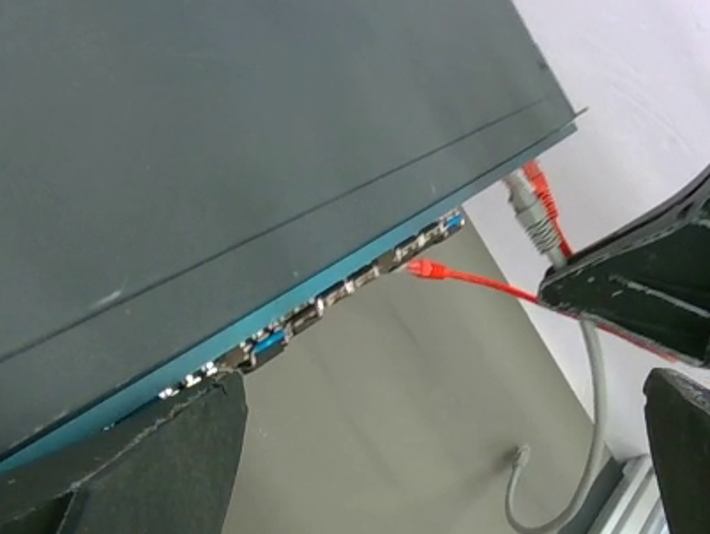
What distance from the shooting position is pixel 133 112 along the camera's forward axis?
0.568ft

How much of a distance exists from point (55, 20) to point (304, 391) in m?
0.397

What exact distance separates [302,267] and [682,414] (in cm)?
10.5

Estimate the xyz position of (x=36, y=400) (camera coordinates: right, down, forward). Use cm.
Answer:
(-5.9, 2.5, 13.5)

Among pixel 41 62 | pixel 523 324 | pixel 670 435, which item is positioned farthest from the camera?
pixel 523 324

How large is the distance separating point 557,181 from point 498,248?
0.322 ft

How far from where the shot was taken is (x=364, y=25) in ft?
0.813

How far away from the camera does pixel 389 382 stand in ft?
1.927

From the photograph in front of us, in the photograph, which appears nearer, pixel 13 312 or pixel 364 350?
pixel 13 312

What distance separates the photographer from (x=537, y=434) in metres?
0.675

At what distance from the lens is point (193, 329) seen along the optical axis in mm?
161

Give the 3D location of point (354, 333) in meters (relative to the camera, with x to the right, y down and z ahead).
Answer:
(0.001, 0.056, 0.587)

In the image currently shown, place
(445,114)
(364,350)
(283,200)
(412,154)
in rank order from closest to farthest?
(283,200) → (412,154) → (445,114) → (364,350)

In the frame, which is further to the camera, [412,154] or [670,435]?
[412,154]

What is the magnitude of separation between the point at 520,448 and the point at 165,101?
1.828 feet

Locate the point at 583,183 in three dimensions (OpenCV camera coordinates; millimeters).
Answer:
(239, -88, 702)

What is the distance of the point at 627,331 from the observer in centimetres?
28.9

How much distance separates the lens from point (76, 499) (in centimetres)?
8.7

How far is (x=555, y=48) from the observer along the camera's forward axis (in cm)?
67.9

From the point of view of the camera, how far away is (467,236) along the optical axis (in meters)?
0.731

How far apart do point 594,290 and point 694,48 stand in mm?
418

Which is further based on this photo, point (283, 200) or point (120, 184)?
point (283, 200)

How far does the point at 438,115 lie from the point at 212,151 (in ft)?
0.340
